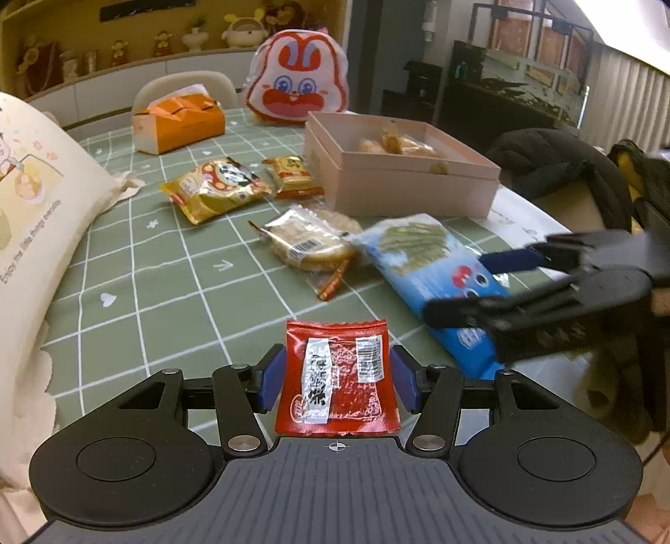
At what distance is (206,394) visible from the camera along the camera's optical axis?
3.28 inches

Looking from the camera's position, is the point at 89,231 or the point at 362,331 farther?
the point at 89,231

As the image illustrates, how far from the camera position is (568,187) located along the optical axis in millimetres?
558

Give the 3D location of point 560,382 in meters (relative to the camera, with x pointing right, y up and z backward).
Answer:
(0.163, -0.076, -0.174)

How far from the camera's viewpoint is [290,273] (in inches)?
9.27

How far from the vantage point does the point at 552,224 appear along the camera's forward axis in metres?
0.371

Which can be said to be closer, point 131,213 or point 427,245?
point 427,245

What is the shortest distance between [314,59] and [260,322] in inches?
21.70

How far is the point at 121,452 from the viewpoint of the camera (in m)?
0.049

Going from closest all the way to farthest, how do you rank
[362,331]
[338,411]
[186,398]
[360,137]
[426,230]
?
[186,398] < [338,411] < [362,331] < [426,230] < [360,137]

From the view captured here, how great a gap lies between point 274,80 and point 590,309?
0.619 metres

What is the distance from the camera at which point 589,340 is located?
0.103m

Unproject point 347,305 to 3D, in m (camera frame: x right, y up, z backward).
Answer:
(0.008, -0.019, -0.215)

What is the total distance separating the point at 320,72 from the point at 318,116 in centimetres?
20.5

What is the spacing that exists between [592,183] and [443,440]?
74.8 centimetres

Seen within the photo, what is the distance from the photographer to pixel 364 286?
233 millimetres

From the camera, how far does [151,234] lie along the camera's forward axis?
10.14 inches

